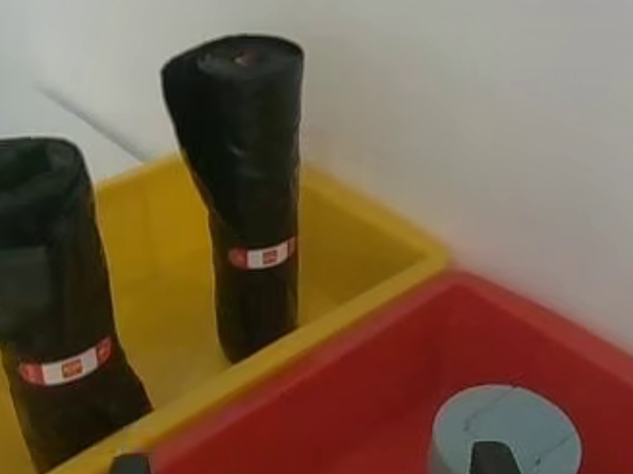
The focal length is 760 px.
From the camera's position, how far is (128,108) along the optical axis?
0.565m

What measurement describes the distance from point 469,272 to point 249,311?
0.104 meters

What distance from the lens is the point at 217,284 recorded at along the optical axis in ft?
1.190

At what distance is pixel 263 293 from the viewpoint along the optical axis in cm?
35.6

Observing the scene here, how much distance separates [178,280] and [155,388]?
8.5 centimetres

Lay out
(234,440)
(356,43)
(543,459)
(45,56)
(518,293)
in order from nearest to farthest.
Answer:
(543,459), (234,440), (518,293), (356,43), (45,56)

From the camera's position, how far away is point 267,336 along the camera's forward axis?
366mm

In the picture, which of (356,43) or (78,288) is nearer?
(78,288)

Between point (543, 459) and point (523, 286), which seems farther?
point (523, 286)

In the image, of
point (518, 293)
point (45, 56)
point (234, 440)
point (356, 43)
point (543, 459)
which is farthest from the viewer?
point (45, 56)

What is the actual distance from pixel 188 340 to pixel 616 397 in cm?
21.2

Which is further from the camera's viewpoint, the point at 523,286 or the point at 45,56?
the point at 45,56

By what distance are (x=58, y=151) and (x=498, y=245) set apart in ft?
0.655

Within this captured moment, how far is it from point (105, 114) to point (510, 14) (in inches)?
14.66

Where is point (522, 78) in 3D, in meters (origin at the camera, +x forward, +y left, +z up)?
(0.317, -0.083, 0.064)

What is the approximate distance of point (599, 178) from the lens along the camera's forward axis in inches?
12.00

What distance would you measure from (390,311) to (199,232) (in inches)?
6.38

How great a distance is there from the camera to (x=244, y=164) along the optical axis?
1.039 feet

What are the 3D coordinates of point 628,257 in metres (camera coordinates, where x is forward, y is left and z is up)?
(0.306, -0.123, -0.008)

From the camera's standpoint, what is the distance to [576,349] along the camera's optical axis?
0.308 meters

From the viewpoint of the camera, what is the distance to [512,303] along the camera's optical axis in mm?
332

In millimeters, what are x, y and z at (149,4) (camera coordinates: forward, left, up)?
(498, 108, 149)

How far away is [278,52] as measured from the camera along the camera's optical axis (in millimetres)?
315
